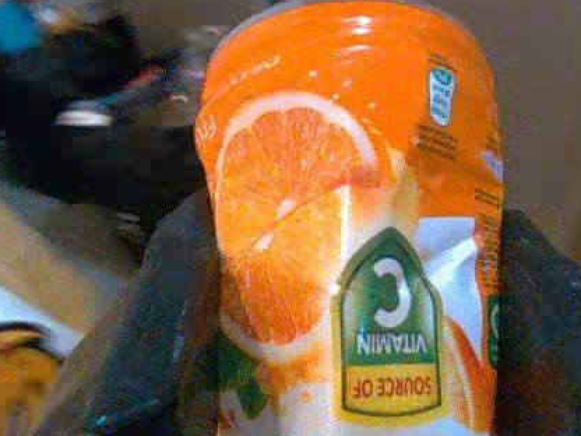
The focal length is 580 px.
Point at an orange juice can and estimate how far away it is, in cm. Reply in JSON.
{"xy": [349, 140], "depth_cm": 7.4}
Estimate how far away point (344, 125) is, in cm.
7.5
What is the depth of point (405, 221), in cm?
7.2
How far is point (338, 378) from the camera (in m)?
0.068
